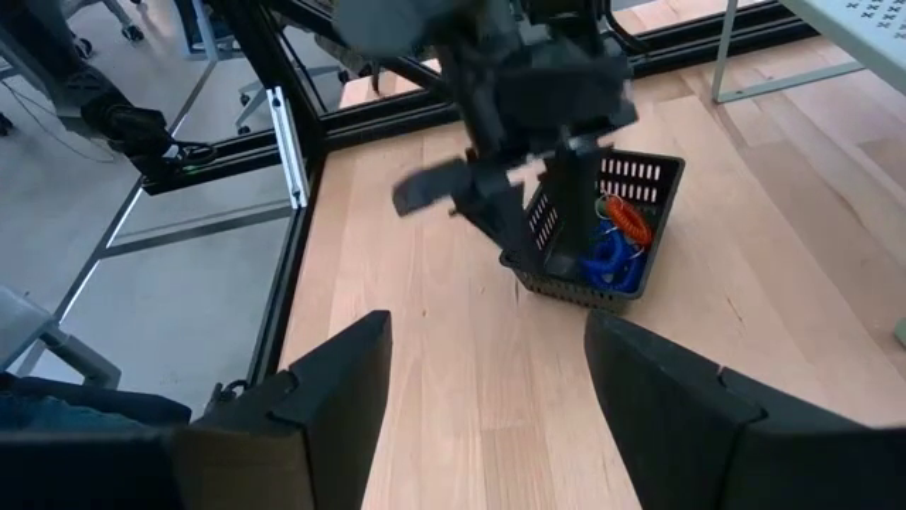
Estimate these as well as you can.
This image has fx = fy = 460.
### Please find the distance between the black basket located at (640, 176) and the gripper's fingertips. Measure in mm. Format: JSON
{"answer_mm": 360}

